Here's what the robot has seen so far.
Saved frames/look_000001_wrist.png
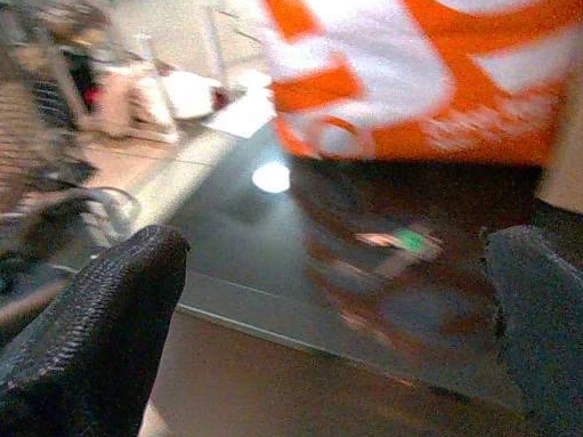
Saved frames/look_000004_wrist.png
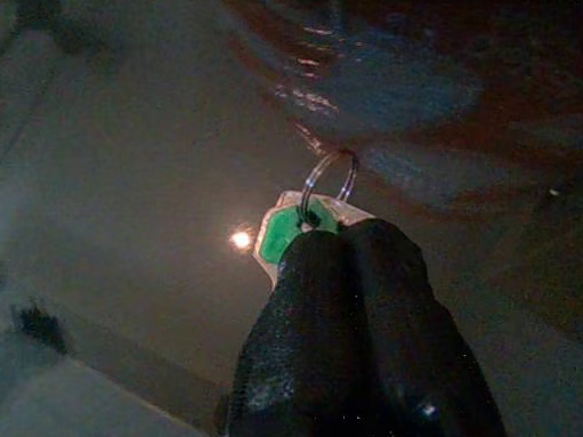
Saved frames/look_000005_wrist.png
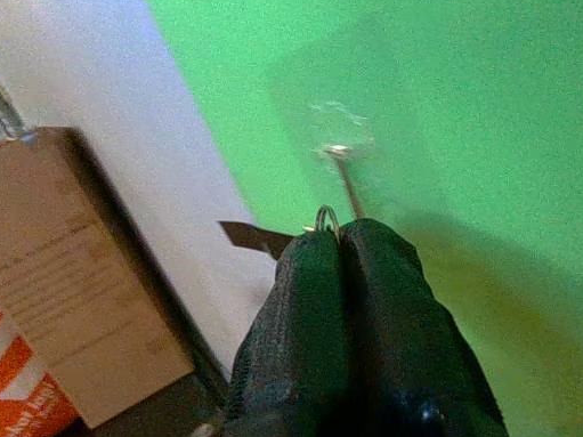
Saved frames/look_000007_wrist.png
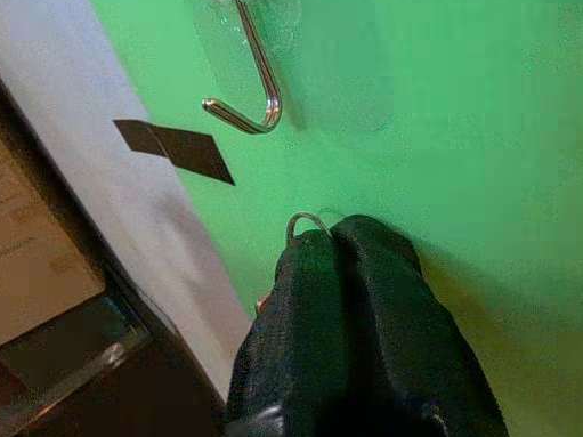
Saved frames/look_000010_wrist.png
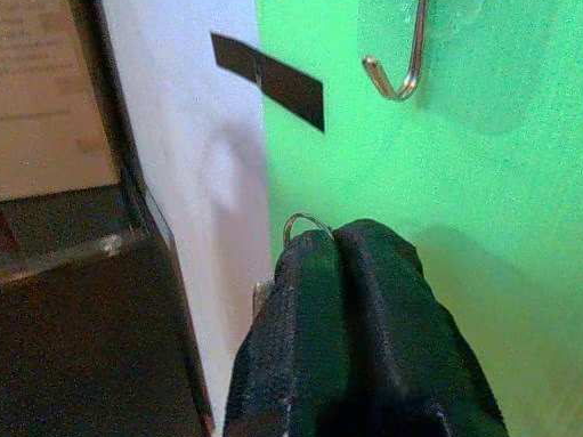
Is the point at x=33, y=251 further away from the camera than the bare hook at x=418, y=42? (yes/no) Yes.
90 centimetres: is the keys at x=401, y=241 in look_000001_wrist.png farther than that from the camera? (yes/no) No.
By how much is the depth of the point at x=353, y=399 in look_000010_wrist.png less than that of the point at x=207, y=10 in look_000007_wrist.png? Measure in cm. 4.2 centimetres.
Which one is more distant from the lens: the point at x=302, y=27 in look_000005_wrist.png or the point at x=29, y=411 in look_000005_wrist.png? The point at x=29, y=411 in look_000005_wrist.png.
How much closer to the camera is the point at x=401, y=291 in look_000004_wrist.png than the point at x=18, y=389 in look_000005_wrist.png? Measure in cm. 59.7 centimetres.
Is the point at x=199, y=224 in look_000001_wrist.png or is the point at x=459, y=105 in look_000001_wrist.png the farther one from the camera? The point at x=199, y=224 in look_000001_wrist.png.
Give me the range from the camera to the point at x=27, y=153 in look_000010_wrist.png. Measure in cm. About 63.0 centimetres.
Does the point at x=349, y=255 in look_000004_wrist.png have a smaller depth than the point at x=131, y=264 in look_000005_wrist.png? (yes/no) Yes.
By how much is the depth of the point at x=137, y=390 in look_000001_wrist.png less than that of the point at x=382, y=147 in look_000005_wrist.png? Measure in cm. 2.3 centimetres.
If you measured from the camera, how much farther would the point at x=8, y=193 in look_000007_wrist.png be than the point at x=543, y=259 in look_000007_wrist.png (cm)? About 50.4 centimetres.
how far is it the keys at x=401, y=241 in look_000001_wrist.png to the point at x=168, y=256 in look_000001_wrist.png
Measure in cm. About 32.3 centimetres.
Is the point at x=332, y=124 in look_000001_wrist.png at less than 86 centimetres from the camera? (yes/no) Yes.
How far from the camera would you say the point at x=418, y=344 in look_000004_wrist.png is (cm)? About 6.1 centimetres.
